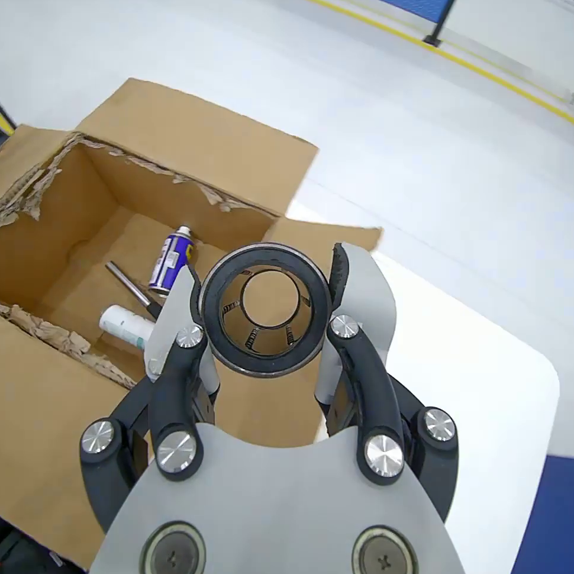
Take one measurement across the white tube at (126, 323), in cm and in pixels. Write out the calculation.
Actual size ≈ 3.7 cm
Opposite edges: (119, 339), (132, 312)
Apparent size = √((132 - 119)² + (339 - 312)²) = 30 px
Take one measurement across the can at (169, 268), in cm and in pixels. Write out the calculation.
Actual size ≈ 11.1 cm
Opposite edges: (160, 293), (186, 226)
Apparent size = √((186 - 160)² + (293 - 226)²) = 72 px
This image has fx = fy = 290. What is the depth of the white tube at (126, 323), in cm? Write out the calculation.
Distance = focal length × actual size / apparent size = 290 × 3.7 / 30 = 35.8 cm
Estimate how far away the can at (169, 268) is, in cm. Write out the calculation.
Distance = focal length × actual size / apparent size = 290 × 11.1 / 72 = 44.7 cm
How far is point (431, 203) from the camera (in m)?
1.504
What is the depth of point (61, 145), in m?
0.352
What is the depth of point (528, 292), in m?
1.339
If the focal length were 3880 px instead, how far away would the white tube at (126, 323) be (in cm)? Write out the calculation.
Distance = focal length × actual size / apparent size = 3880 × 3.7 / 30 = 478.5 cm
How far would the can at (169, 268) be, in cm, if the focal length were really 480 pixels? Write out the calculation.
Distance = focal length × actual size / apparent size = 480 × 11.1 / 72 = 74.0 cm
